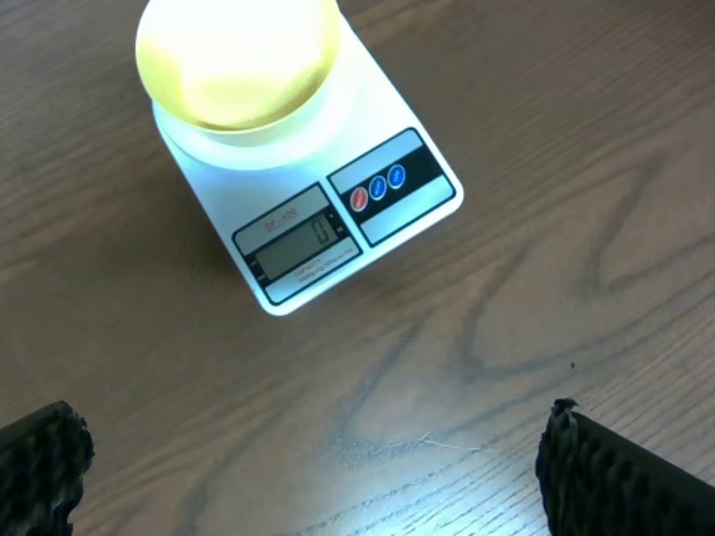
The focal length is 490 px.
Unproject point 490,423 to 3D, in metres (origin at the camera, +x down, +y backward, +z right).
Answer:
(0.097, -0.307, 0.082)

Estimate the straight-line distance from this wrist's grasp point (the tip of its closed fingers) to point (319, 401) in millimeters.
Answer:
221

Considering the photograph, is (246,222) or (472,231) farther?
(472,231)

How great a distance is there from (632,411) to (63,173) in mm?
418

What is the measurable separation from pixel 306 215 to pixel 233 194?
0.050 metres

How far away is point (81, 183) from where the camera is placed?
338mm

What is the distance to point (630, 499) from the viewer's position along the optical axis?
7.5cm

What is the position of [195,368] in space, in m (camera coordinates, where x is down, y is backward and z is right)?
(0.066, -0.312, -0.107)

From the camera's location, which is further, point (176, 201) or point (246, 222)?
point (176, 201)

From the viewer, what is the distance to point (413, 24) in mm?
364

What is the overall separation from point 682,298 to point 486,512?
0.184 m

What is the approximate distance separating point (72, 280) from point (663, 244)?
400 mm

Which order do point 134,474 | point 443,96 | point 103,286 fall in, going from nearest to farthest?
point 134,474
point 103,286
point 443,96

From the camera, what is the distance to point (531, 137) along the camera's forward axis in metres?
0.346

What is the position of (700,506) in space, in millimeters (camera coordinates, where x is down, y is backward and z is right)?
(30, -64, 43)

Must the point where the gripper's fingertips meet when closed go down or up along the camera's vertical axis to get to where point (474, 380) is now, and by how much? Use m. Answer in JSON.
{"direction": "down", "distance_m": 0.037}

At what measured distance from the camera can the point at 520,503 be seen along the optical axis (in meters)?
0.298

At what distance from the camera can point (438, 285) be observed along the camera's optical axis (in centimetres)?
32.5

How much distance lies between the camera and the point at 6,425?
11.91 inches

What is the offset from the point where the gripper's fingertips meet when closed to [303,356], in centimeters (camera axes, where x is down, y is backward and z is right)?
(2.4, -21.9, -2.7)

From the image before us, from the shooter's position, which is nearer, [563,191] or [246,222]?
[246,222]

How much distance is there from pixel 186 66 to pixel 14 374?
0.238 meters

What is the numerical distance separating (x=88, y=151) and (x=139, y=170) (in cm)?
4.4

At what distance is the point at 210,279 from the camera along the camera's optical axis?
32.4 cm

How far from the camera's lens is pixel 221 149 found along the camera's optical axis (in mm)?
298

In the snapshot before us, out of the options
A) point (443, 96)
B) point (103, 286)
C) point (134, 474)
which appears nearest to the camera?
point (134, 474)

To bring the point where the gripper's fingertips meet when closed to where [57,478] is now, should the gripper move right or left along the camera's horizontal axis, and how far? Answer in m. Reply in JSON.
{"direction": "left", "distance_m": 0.045}
